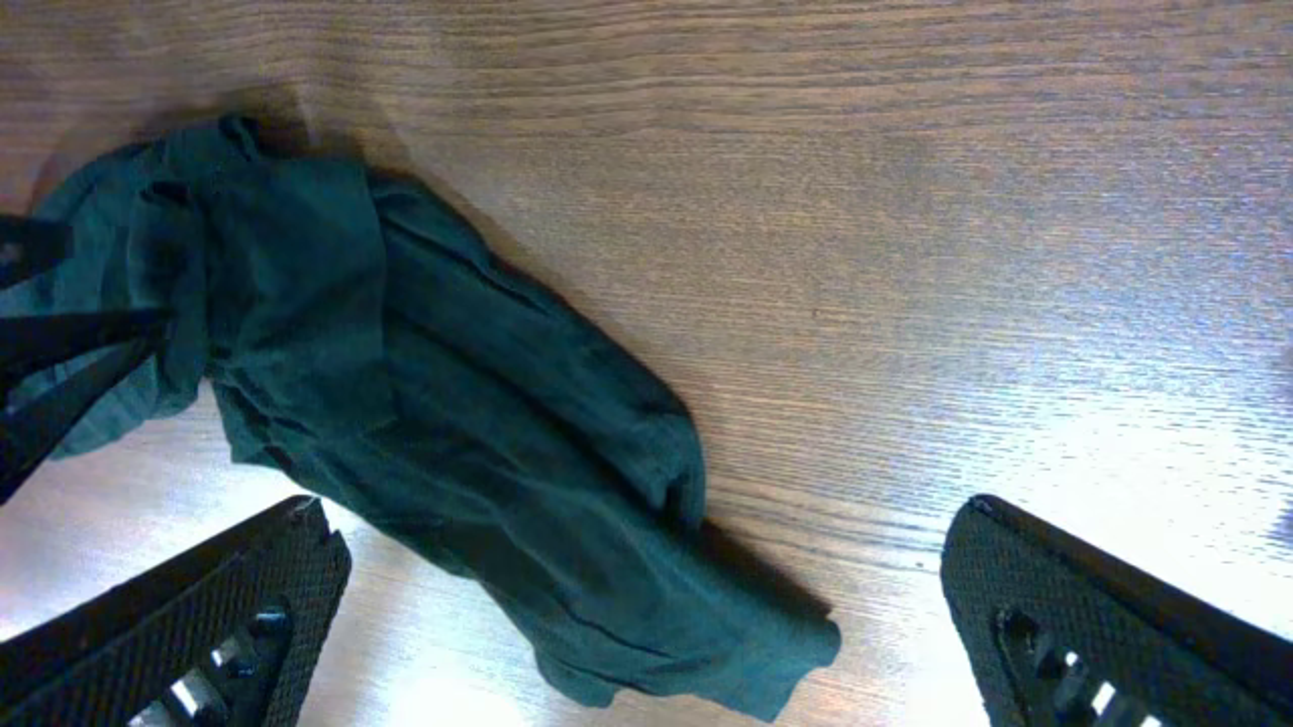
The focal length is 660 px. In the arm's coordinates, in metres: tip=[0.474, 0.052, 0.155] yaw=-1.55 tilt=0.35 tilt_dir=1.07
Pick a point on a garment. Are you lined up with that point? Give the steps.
Garment: pixel (425, 386)
Spot straight below the gripper: (775, 348)
Offset right in the picture ≈ -0.152 m
Offset up in the picture ≈ -0.028 m
Picture right, in the arm's axes = (cos(yaw), sin(yaw)) = (cos(-1.55), sin(-1.55)) = (0.021, -1.000)
Picture up, in the arm's axes = (-sin(yaw), cos(yaw)) = (1.000, 0.021)
Move = offset right × picture right + offset up × picture up = -0.152 × (0.021, -1.000) + (-0.028) × (1.000, 0.021) = (-0.031, 0.151) m
Goal = tip + move = (0.474, 0.052) + (-0.031, 0.151) = (0.443, 0.203) m
Distance to move = √((-0.031)² + 0.151²) = 0.154 m
Lined up (within 0.02 m)? 0.154 ≥ 0.02, so no
